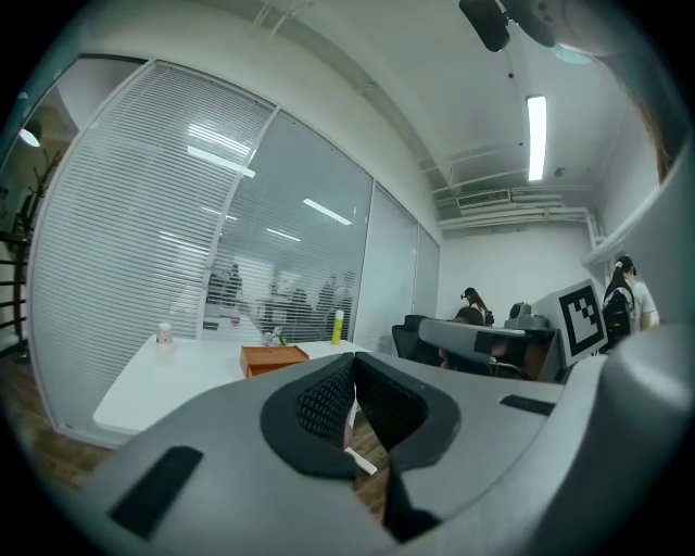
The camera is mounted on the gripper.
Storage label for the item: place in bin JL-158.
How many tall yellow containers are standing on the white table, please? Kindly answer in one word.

One

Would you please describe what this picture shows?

A wide fisheye view from a gripper shows an office-like room with glass partitions and blinds, a white table holding a few items, and people in the background.

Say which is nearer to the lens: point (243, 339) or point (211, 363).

point (211, 363)

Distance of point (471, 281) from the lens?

2571 millimeters

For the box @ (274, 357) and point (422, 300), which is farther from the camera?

point (422, 300)

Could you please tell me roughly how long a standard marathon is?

A standard marathon is about 42.2 kilometres long.

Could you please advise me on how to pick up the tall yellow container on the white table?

Grip it gently around the middle of its body and lift it straight up, keeping it upright.

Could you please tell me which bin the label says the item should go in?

The item should go in bin JL-158.

